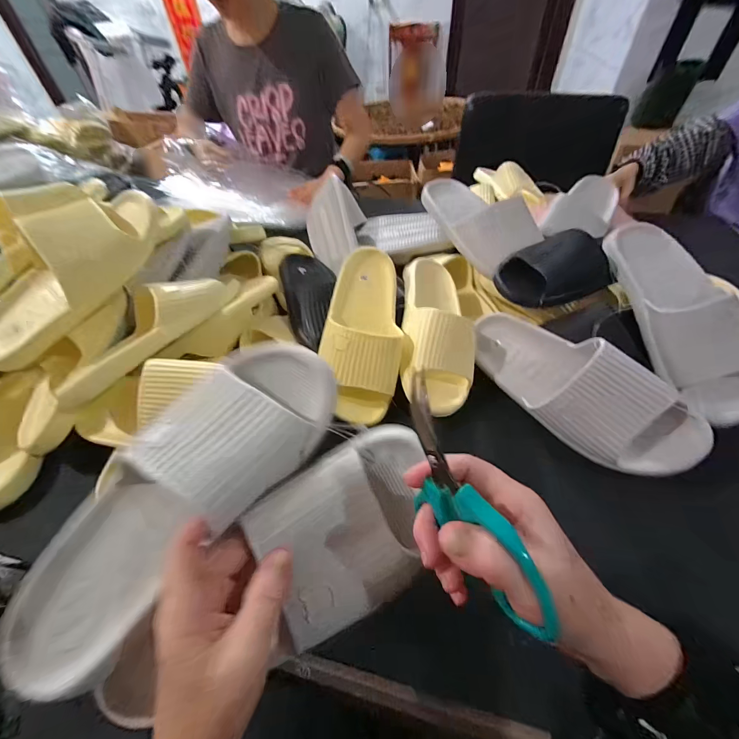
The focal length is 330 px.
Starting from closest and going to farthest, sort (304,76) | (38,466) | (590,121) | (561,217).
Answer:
(38,466)
(561,217)
(304,76)
(590,121)

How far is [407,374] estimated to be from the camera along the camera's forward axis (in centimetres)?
41.1

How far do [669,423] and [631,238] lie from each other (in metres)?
0.269

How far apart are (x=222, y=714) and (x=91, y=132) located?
1.252 metres

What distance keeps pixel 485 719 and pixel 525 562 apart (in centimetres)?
19.4

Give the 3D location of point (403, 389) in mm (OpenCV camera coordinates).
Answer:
(43, 26, 415)

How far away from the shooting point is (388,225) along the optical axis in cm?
66.6

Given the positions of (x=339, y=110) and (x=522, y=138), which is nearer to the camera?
(x=339, y=110)

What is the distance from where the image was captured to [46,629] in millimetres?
221

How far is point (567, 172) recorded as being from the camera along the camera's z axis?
1.213 meters

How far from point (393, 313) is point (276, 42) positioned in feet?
3.139

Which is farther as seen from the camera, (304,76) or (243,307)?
(304,76)

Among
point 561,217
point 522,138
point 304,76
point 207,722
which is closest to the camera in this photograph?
point 207,722

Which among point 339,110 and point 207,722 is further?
point 339,110

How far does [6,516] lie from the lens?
1.267 feet

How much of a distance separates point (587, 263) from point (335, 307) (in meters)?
0.345

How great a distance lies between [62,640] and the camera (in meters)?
0.219

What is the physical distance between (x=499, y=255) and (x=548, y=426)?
0.289m

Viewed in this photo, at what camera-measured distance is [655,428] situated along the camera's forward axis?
1.147 feet

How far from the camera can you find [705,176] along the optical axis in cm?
97.0

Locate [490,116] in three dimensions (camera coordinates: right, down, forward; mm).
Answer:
(441, -926, 1201)

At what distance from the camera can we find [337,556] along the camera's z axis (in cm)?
23.0

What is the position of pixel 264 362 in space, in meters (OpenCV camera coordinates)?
(-0.092, -0.006, 0.287)
